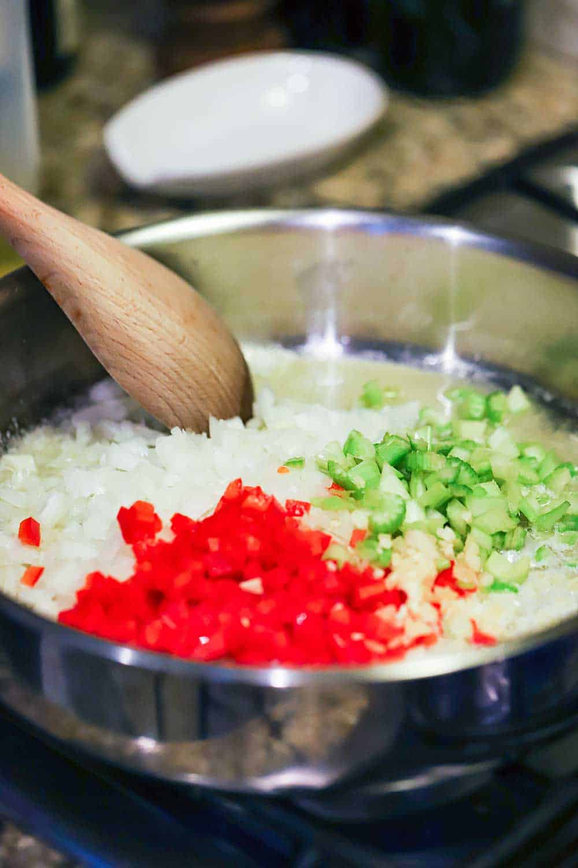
What's the depth of the white oval plate in this frame? -> 1019 mm.
farther from camera: the diced red bell pepper located at (242, 590) or point (474, 414)? -> Point (474, 414).
Is point (356, 281) farther from the camera than point (474, 576), or is it the other way around? -> Point (356, 281).
Taking 2100 mm as the threshold, is point (5, 90) beyond it from the camera? -> Nope.
